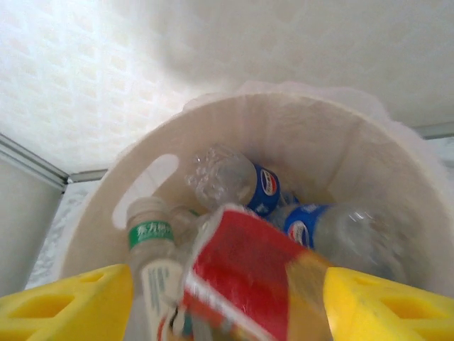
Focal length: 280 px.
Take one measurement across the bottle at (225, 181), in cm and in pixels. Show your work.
Physical span ≈ 9.3 cm
Edge pixels: (193, 163), (273, 209)
Apparent span = sqrt((273 - 193)^2 + (209 - 163)^2) = 92 px
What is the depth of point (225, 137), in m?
0.27
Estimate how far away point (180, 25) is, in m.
0.36
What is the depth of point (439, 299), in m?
0.07
